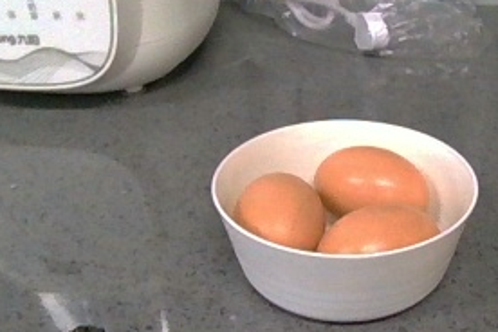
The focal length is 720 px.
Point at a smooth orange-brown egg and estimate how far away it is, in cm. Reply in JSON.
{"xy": [358, 177], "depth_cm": 33.9}
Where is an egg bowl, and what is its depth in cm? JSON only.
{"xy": [341, 289], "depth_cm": 28.4}
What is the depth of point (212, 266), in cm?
34.1
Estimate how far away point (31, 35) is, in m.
0.452
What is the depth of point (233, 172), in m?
0.331
